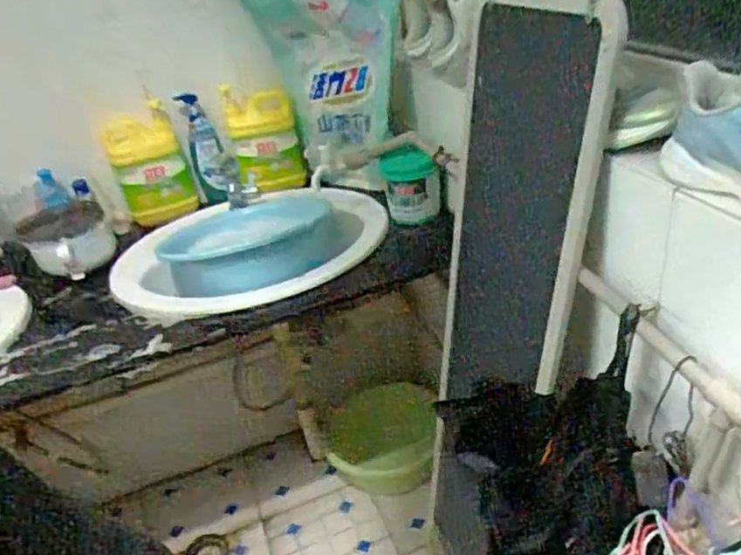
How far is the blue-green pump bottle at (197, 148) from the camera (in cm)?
138.8
